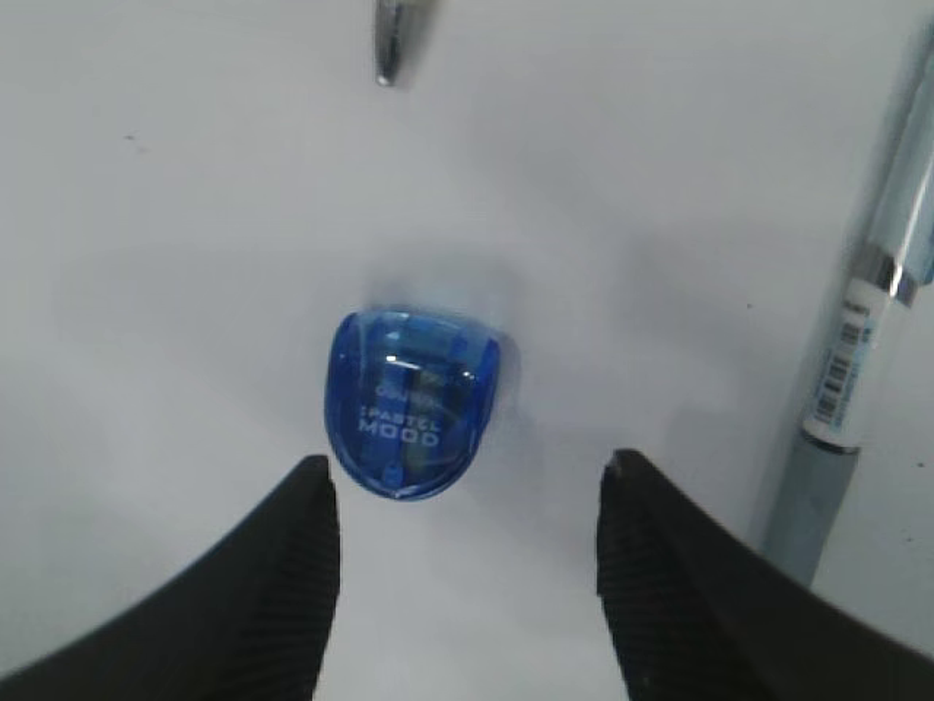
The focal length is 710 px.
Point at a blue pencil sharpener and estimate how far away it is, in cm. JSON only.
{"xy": [412, 405], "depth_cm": 15.0}
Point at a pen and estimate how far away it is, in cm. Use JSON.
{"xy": [871, 329], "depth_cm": 14.1}
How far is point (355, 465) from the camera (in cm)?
15.5
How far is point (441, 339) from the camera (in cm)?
15.4
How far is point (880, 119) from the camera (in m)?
0.14
